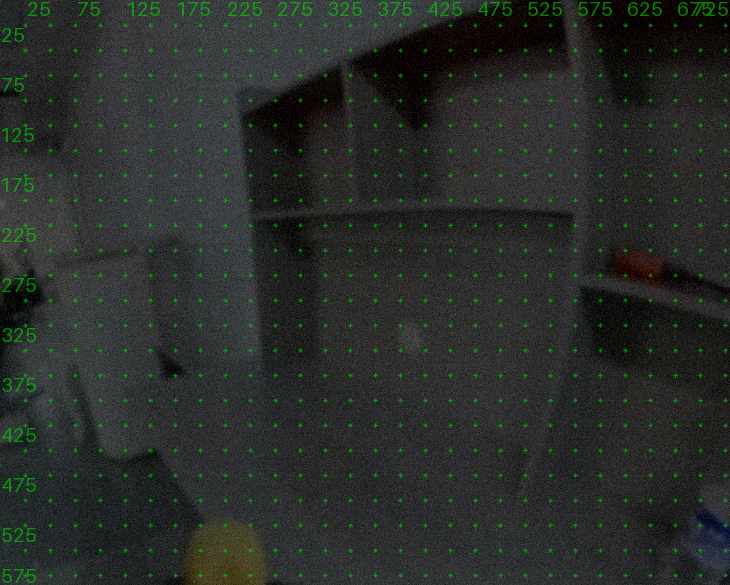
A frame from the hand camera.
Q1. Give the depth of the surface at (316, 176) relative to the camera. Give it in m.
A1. 0.809 m

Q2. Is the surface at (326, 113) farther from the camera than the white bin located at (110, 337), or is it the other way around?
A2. the white bin located at (110, 337)

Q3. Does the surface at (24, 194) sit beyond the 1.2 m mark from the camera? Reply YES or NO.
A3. YES

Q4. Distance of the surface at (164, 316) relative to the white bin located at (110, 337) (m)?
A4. 0.732 m

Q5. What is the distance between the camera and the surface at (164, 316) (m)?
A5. 1.713 m

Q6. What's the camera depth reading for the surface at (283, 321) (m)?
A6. 0.863 m

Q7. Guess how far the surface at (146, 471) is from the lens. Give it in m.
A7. 1.022 m

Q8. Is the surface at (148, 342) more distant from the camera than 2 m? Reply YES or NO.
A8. NO

